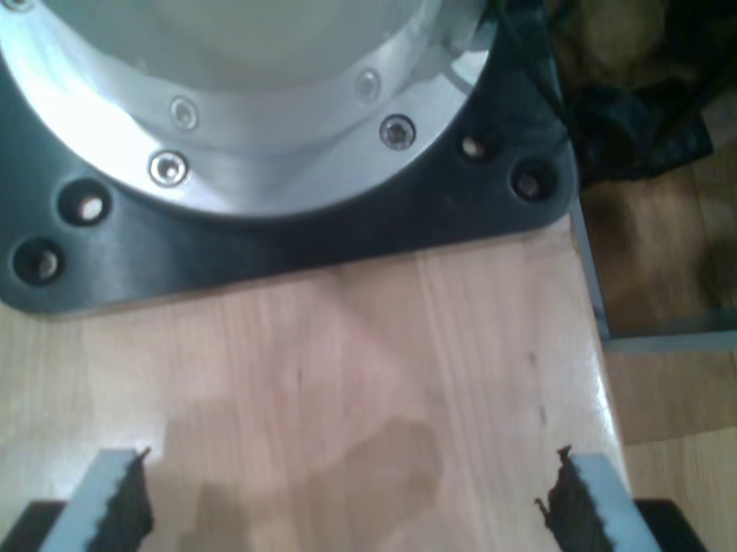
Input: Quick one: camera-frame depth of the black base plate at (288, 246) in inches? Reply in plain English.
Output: The camera is separated from the black base plate at (288, 246) by 7.2 in.
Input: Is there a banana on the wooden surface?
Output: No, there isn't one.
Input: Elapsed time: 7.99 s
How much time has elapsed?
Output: The elapsed time is 7.99 s.
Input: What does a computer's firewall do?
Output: It monitors network traffic and blocks connections that its rules don't allow.
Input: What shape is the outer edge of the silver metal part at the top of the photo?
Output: Its outer edge is round.
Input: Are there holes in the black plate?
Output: Yes, the black plate has several holes in it.
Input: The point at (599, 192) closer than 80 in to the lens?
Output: Yes.
